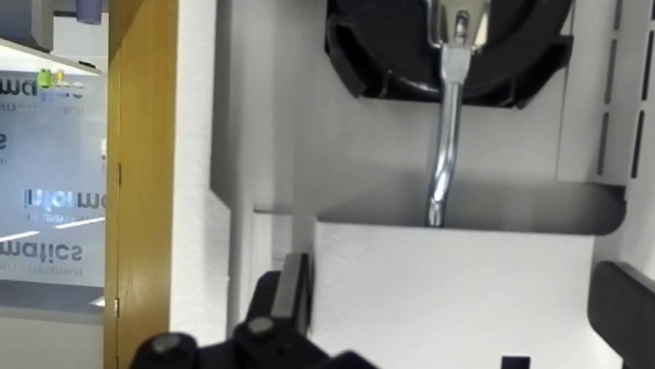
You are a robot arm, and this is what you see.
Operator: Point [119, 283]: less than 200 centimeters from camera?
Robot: no
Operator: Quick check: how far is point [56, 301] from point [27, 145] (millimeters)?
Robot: Close to 833 millimeters.
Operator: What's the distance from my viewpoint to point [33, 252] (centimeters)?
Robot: 276.8 centimeters.
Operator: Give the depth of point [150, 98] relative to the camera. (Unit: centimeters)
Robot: Somewhere near 257.0 centimeters.
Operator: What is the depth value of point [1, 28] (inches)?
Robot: Around 104.8 inches.
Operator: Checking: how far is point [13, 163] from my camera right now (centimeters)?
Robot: 277.9 centimeters, roughly.
